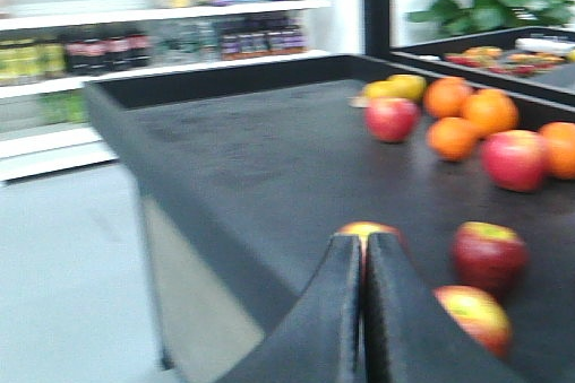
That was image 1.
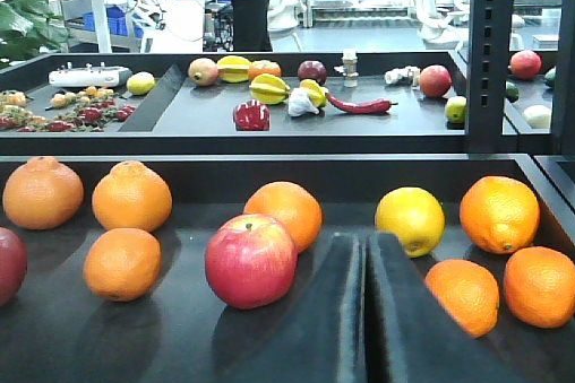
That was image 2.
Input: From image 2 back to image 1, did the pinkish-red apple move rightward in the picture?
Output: Yes
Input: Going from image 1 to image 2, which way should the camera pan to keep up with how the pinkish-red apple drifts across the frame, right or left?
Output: Left
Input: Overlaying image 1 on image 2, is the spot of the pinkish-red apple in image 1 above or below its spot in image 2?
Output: Above
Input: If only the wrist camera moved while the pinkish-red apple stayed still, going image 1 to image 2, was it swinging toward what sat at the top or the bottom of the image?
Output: The top
